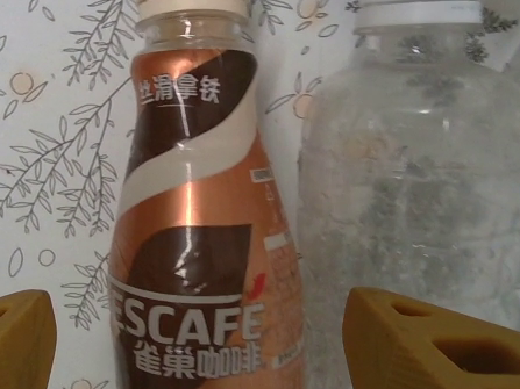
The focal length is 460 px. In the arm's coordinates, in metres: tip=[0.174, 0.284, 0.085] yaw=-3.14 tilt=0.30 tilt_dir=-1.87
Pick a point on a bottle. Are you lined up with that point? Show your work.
Bottle: at (421, 168)
Where the gripper would land: (192, 271)
Gap right in the image: about 0.089 m
Gap up in the image: about 0.011 m
Image right, in the arm's axes = (cos(yaw), sin(yaw)) = (cos(-3.14), sin(-3.14)) = (-1.000, -0.002)
Image up, in the arm's axes = (-sin(yaw), cos(yaw)) = (0.002, -1.000)
Move = gap right * image right + gap up * image up = 0.089 * (-1.000, -0.002) + 0.011 * (0.002, -1.000) = (-0.089, -0.011) m
Target = tip + move = (0.174, 0.284) + (-0.089, -0.011) = (0.085, 0.273) m
Distance to move = sqrt((-0.089)^2 + (-0.011)^2) = 0.090 m
Lined up (within 0.02 m)? 0.090 >= 0.02, so no
